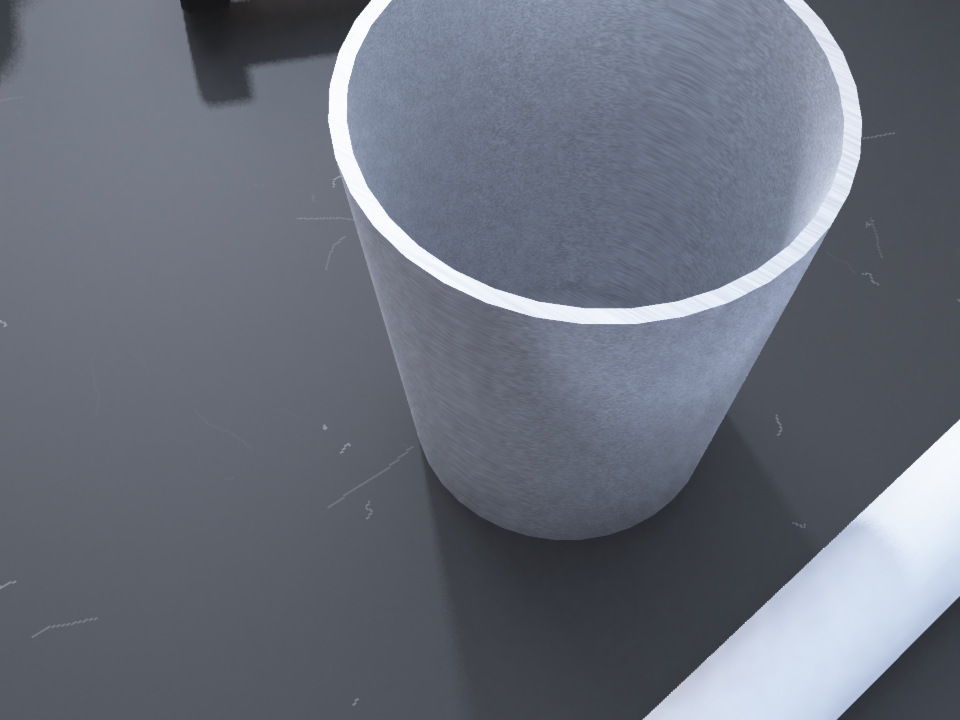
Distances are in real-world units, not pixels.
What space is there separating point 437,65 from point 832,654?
132 millimetres

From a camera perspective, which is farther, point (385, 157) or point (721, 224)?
point (721, 224)

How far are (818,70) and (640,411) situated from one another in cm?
6.7

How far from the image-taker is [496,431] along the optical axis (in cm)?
32.9

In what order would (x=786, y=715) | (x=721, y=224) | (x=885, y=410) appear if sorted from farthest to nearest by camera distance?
1. (x=885, y=410)
2. (x=721, y=224)
3. (x=786, y=715)

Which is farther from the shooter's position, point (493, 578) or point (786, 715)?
point (493, 578)

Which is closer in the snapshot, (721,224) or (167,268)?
(721,224)

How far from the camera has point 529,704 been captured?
1.160 ft

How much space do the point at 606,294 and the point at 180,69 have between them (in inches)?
4.82

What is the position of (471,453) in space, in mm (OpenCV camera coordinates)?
(-2, 18, 346)

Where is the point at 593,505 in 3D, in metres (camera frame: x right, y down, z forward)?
(0.022, 0.029, 0.355)

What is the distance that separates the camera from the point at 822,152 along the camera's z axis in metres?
0.315

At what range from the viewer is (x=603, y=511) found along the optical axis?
1.181 feet

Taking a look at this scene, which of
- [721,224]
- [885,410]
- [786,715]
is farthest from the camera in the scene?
[885,410]

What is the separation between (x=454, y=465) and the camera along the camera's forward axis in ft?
1.180

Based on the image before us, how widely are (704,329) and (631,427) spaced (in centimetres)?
3.6

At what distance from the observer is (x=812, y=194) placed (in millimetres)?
317

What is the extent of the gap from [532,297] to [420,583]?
72 millimetres

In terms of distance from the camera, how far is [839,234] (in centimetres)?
41.7

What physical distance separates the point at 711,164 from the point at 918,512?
0.079 m

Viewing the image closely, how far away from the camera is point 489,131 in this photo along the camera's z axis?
0.361 metres

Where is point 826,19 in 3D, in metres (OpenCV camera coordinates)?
(0.087, -0.085, 0.454)

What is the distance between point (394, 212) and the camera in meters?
0.346
